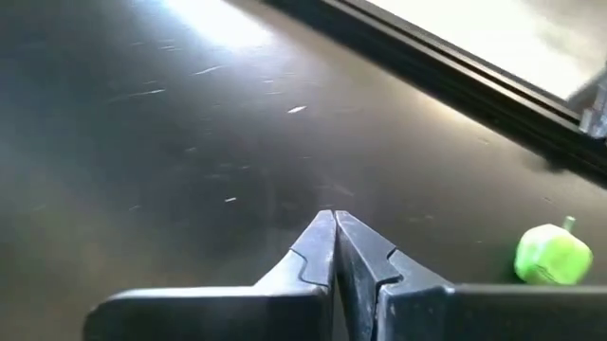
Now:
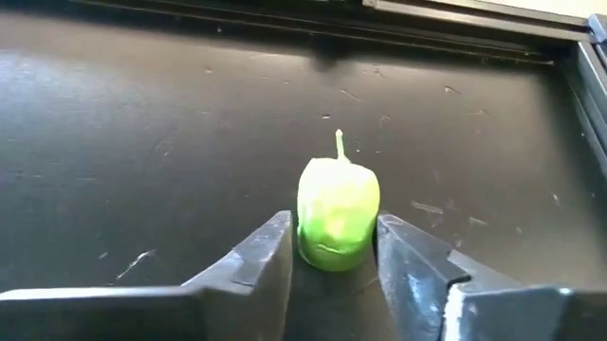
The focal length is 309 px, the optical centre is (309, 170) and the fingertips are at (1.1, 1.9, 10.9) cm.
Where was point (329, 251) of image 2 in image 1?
[548, 277]
